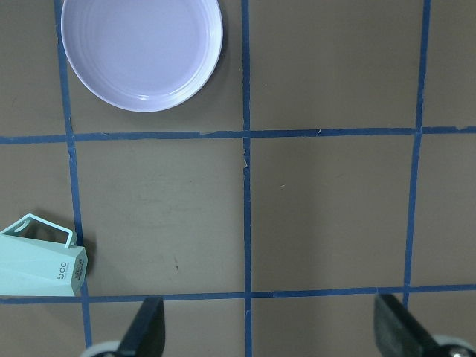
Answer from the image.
> How distant is the plate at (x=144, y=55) from the gripper fingertips? (in inches)
15.5 inches
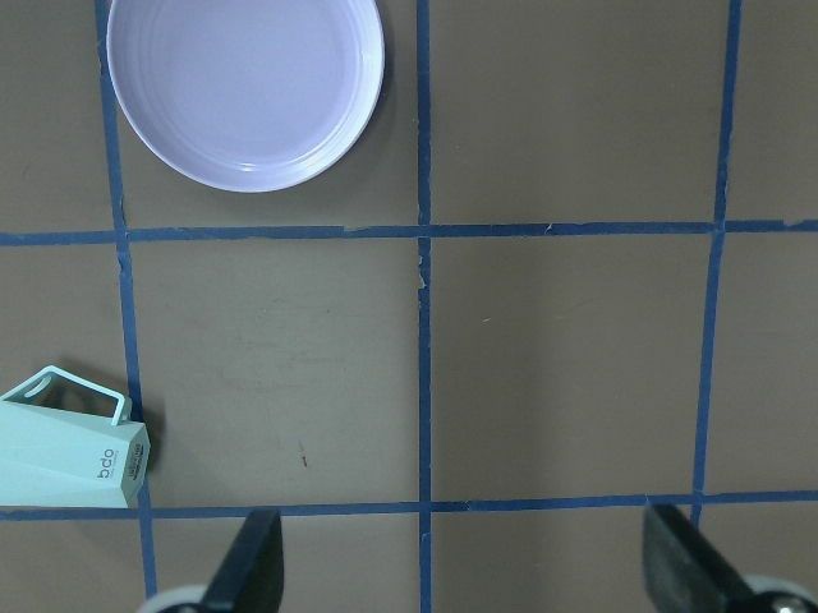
> How distant is the plate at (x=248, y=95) from the gripper fingertips? (in inches)
15.6 inches
